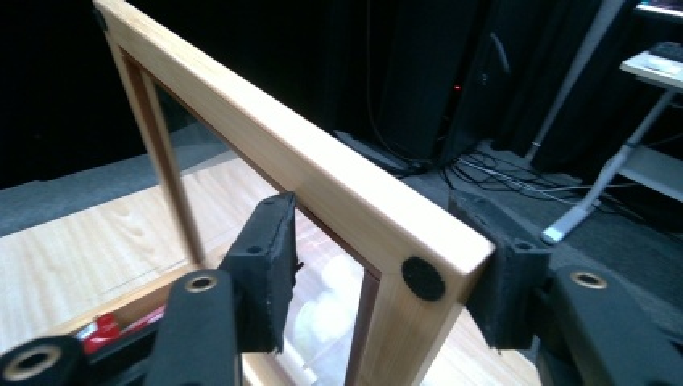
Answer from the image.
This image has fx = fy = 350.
Of the surface at (x=591, y=153) and the surface at (x=635, y=296), which sits deeper in the scene? Return JSON.
=> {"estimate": "surface at (x=591, y=153)"}
Estimate the extra distance from the camera to the surface at (x=635, y=256) compared with the surface at (x=458, y=21). (in meters) Return JSON.
=> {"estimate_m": 0.22}
What's the camera's distance to the surface at (x=680, y=205), in meters? Return JSON.
=> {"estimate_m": 1.61}
How far does the camera sit from the surface at (x=556, y=78), in meters? Return JSON.
=> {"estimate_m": 1.68}
Q: distance between the surface at (x=635, y=256) and the surface at (x=284, y=90), in meters? Return JSON.
=> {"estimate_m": 1.67}
Less than 3 m from the camera: is that where the surface at (x=284, y=90) is? Return JSON.
=> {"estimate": true}
Estimate the true distance between the surface at (x=458, y=21) and the surface at (x=680, y=205). (in meters) Return JSON.
=> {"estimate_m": 1.38}
